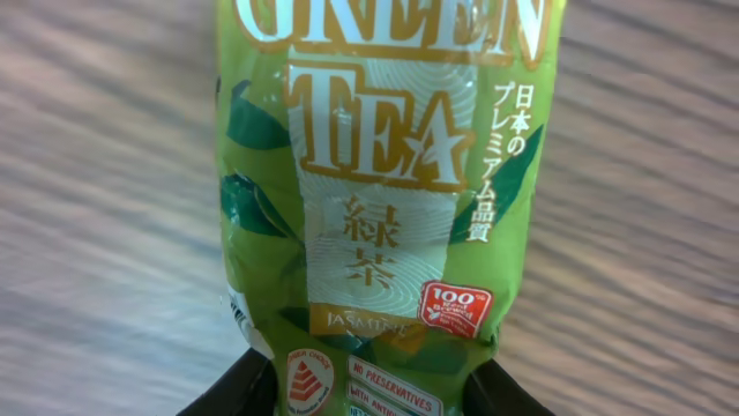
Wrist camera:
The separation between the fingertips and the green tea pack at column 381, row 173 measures 52 mm.
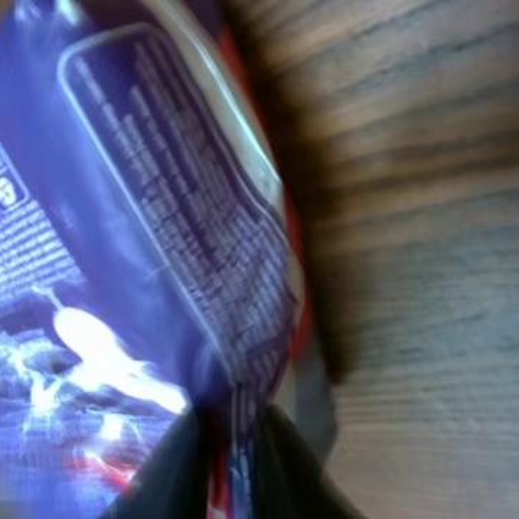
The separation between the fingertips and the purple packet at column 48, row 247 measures 51 mm.
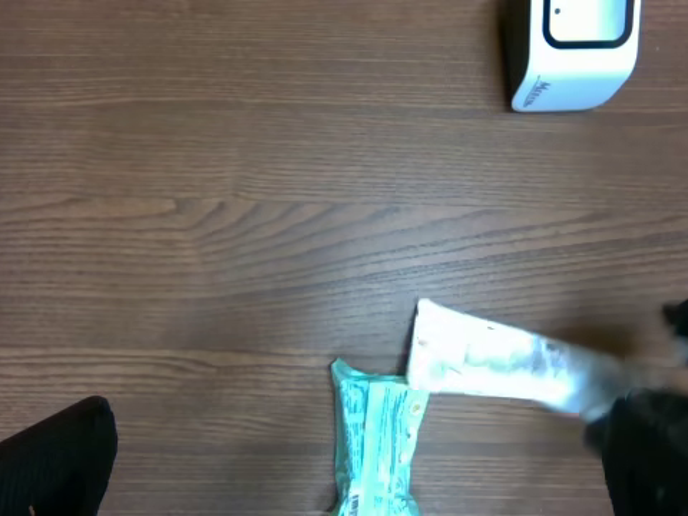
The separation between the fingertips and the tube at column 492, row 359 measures 309 mm.
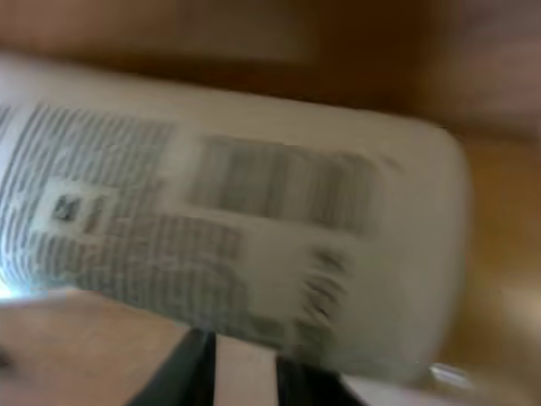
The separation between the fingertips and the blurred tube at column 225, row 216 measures 37 mm.
